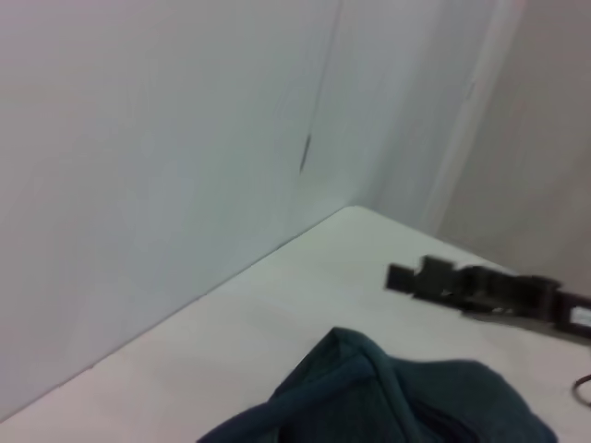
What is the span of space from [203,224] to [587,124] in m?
1.242

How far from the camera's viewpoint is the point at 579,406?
1.815ft

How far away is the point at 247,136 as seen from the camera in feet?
1.628

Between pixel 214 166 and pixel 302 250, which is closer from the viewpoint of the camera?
pixel 214 166

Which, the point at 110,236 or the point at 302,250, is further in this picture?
the point at 302,250

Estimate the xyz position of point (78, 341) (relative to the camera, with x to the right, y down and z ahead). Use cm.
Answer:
(-15.6, 8.7, 42.0)

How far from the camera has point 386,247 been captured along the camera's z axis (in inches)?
29.49

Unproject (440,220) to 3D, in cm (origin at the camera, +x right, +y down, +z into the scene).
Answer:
(43.1, -1.2, 161.9)

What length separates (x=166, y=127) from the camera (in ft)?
1.304

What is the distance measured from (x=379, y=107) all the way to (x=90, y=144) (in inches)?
19.33

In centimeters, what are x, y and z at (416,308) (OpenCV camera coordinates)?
(14.3, 9.6, 63.9)

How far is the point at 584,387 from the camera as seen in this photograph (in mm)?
585

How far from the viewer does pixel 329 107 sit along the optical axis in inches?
24.37

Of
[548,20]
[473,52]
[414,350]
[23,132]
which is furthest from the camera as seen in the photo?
[548,20]

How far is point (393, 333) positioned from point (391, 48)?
1.157 ft

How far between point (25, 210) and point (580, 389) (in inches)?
21.46

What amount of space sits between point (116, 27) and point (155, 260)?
19.7 cm

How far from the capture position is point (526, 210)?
154.1 cm

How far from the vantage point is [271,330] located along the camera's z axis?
54.0cm

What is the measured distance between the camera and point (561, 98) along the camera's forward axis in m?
1.409

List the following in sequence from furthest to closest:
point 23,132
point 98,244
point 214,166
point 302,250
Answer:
point 302,250 > point 214,166 > point 98,244 > point 23,132

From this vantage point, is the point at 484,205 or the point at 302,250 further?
the point at 484,205

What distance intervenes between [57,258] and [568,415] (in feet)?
1.560
